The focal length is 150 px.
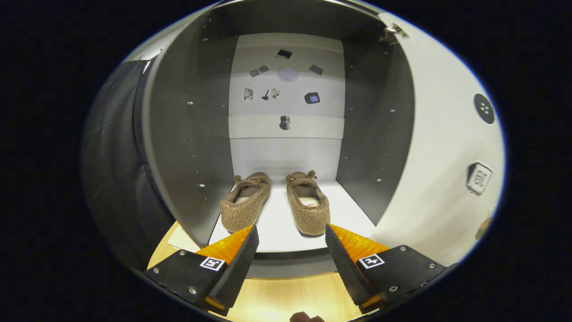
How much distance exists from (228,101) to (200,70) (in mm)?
181

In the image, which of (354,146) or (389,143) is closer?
(389,143)

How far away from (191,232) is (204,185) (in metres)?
0.107

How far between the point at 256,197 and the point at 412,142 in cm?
29.1

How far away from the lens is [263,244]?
223 millimetres

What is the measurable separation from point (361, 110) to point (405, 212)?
0.916 ft

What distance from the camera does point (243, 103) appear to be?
0.361 m

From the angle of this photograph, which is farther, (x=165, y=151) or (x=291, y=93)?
(x=291, y=93)

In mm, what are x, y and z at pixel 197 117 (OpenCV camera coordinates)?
(-163, -100, 207)

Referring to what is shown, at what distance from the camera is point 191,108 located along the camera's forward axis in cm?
18.1

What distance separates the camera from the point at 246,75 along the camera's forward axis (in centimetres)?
32.6

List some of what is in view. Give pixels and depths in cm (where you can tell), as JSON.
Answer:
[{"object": "wooden bench", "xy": [286, 297]}, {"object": "white shelf", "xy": [277, 235], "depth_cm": 24.9}, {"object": "shoe cabinet", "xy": [187, 147], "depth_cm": 18.8}]

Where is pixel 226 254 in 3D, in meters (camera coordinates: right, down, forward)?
(-0.049, 0.077, 0.085)

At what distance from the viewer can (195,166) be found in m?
0.212

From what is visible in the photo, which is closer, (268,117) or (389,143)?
(389,143)

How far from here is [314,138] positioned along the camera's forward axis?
0.419 m

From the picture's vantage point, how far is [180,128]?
16.4cm

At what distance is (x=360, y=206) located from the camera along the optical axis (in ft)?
1.071
